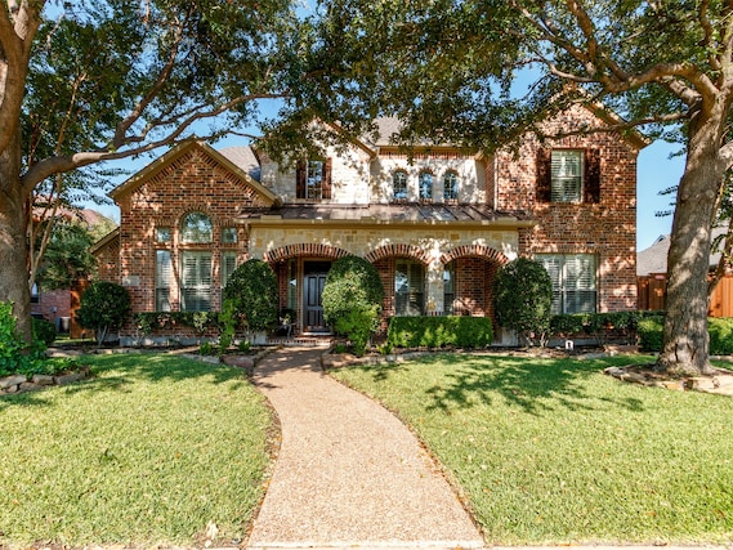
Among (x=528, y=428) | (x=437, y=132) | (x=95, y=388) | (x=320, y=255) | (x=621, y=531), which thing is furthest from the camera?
(x=320, y=255)

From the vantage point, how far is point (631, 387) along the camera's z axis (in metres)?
5.97

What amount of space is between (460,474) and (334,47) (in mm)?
7712

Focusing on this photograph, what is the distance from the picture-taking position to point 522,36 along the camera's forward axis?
6164mm

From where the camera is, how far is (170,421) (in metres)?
4.25

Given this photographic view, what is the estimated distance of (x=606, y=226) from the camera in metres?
11.9

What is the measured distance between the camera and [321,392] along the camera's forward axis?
6.14 m

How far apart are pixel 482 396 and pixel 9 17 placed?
870 cm

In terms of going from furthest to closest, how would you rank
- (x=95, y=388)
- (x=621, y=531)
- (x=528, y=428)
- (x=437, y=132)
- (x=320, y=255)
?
(x=320, y=255) → (x=437, y=132) → (x=95, y=388) → (x=528, y=428) → (x=621, y=531)

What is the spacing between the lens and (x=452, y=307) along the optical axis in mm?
12095

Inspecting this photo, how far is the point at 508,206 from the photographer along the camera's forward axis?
11.8 m

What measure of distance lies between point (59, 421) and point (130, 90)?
7.40 meters

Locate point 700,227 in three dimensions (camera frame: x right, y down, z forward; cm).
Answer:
(571, -82, 636)

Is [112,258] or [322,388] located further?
[112,258]

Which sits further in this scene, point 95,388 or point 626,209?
point 626,209

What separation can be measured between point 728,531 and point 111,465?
512 cm

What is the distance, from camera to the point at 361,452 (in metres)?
3.92

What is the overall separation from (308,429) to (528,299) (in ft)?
25.3

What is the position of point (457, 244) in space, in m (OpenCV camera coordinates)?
(2.79, -0.96, 11.04)

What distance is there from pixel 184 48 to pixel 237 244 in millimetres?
5270

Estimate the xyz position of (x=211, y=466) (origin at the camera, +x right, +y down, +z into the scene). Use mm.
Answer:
(-1506, 1862, 3345)

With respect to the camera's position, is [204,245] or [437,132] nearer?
[437,132]

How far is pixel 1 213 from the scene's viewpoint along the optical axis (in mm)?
5712
